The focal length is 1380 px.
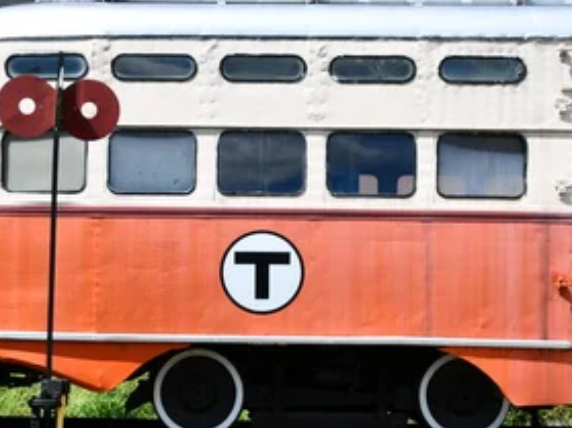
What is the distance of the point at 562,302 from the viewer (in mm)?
10588

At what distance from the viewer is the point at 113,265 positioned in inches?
413

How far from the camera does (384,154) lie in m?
10.6

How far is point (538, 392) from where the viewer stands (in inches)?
414

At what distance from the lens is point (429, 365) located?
10939 millimetres

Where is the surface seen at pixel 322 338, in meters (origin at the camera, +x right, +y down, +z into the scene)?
(0.28, 0.96, 10.53)

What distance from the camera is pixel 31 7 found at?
35.9 ft

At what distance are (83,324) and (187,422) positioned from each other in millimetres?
1231

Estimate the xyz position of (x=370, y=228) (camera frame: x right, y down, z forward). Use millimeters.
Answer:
(640, 111, 10551)

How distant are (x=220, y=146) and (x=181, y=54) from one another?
2.54ft

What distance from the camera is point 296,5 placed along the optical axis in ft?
35.9

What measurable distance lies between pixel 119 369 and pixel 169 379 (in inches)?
25.5

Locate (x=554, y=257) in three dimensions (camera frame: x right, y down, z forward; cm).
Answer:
(204, 33, 1060)

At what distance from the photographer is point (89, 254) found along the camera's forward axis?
34.4ft

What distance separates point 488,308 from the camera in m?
10.6

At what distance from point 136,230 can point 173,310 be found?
2.21ft

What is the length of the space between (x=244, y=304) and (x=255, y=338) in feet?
0.91

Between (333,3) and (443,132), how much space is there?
1.43m
